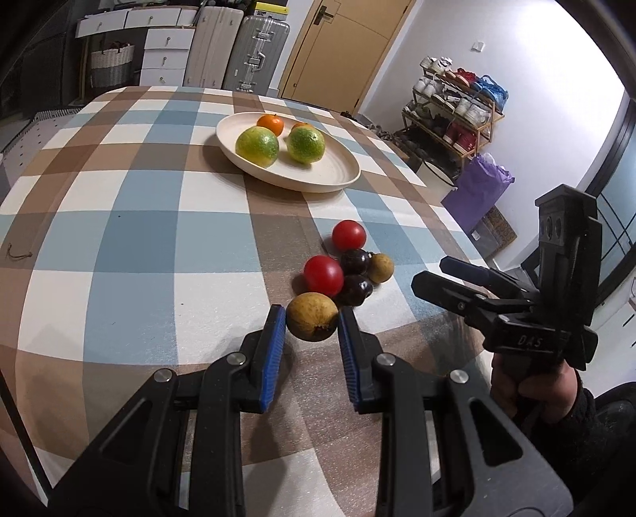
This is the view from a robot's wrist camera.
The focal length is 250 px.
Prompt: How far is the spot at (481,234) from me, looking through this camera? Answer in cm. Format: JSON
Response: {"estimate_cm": 129.1}

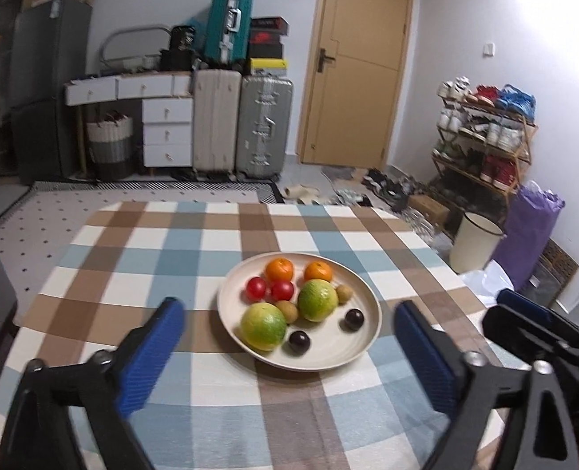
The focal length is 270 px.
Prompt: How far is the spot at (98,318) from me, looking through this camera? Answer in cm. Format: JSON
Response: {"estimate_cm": 26.4}

